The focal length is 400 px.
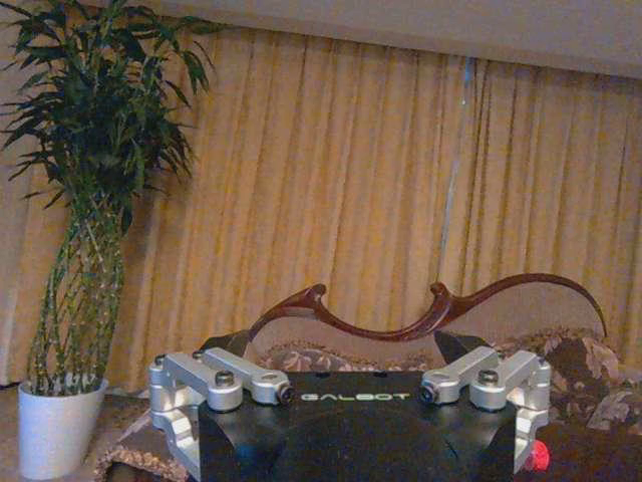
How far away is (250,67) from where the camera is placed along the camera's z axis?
7.770 ft

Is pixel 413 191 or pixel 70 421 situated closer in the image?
pixel 70 421

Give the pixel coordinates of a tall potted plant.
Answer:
(81, 201)

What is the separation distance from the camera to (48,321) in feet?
5.37

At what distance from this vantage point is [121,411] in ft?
7.22

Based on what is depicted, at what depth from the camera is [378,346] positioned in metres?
1.73

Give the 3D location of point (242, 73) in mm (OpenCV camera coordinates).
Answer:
(-482, -1035, 2367)

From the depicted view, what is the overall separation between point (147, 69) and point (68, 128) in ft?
1.57

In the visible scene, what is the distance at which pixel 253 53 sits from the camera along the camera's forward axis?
2.37 meters

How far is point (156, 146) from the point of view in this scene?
6.135ft

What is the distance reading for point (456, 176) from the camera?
235.3cm

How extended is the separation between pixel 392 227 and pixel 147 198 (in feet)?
4.76

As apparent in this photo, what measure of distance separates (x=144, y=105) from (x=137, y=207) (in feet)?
2.70

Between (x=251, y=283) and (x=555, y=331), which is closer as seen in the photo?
(x=555, y=331)

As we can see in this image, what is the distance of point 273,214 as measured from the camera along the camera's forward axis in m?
2.35

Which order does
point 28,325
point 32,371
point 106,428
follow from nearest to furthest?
point 32,371, point 106,428, point 28,325

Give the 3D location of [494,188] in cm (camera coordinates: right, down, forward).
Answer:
(103.4, -34.7, 237.2)

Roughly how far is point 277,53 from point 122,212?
1.31m
